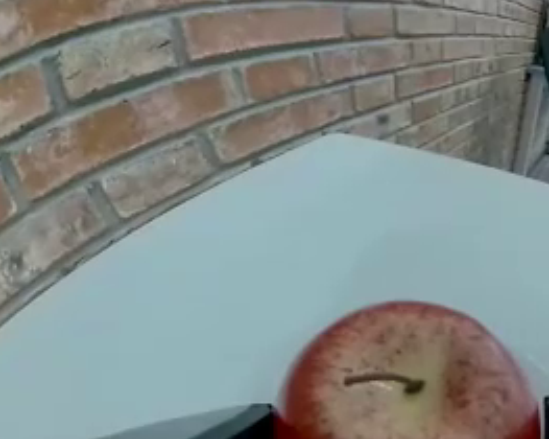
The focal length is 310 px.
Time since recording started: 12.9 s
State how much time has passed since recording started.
12.9 seconds have passed since recording started.
Length of the straight line joining the white table at x=441, y=222 and the round red apple at x=410, y=433 (centimeters)? Round it.
20
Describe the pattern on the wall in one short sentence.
The wall has rows of reddish-brown and tan bricks separated by grey mortar lines.
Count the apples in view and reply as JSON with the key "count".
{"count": 1}
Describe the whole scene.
A round red fruit with a stem rests on a smooth, pale surface, close to the camera. Behind it, a brick wall runs across the view and recedes to the right. Part of a dark object, likely the gripper, shows at the bottom edge.
